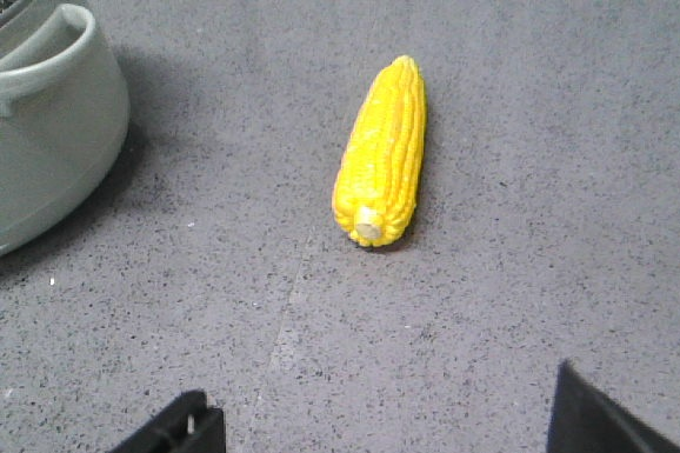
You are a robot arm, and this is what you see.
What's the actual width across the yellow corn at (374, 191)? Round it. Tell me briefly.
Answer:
To fit around the yellow corn at (374, 191), the fingers should spread 5 centimeters.
